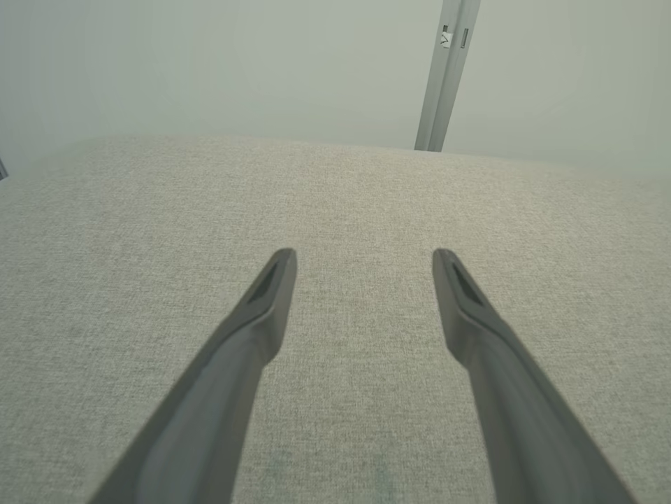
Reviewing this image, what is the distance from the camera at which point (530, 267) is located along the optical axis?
26.0 centimetres

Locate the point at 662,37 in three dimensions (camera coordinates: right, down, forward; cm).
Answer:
(66.5, -43.6, 60.9)

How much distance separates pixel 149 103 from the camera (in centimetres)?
73.2

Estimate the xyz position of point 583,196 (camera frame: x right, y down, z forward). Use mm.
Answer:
(283, -63, 367)

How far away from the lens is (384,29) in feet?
2.05

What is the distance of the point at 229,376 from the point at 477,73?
0.79 metres

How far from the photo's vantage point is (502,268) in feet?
0.85

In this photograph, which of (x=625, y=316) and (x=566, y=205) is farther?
(x=566, y=205)

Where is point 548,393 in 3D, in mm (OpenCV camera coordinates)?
(39, 26, 60)

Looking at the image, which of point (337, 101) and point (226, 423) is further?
point (337, 101)

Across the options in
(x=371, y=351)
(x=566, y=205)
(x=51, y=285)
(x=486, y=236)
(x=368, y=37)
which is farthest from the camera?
(x=368, y=37)

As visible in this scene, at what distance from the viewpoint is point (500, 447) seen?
6.0cm

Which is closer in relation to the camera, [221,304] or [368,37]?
[221,304]

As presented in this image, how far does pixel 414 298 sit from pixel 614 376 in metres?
0.13

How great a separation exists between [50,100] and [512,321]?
97.0cm

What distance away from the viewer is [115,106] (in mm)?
737

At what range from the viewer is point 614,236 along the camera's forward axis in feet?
0.99

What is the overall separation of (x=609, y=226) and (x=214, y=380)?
388 mm

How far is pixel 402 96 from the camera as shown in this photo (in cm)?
70.1

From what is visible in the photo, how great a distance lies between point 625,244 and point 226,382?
14.46 inches

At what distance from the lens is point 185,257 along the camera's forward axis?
0.25m

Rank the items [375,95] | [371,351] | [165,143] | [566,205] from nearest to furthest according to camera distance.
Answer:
[371,351] → [566,205] → [165,143] → [375,95]

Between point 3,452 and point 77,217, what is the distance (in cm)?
18.8
